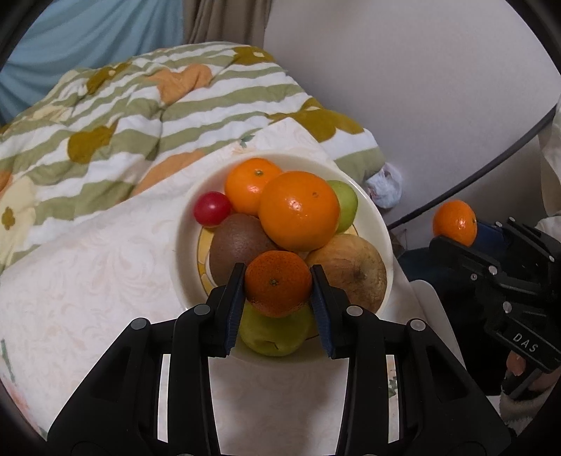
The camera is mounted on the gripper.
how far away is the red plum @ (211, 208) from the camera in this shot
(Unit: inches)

Approximately 6.5 inches.

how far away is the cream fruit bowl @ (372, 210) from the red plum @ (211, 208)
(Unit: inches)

Approximately 6.1 inches.

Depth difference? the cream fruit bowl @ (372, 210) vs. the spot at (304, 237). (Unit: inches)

Approximately 2.7 inches.

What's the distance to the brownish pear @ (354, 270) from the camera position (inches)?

Approximately 5.3 inches.

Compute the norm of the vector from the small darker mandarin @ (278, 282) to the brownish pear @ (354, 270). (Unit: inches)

Approximately 2.5 inches.

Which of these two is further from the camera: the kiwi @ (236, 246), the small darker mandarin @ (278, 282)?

The kiwi.

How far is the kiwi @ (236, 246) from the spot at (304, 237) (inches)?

Approximately 1.9 inches.

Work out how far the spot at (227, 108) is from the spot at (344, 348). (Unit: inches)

Approximately 24.7 inches.

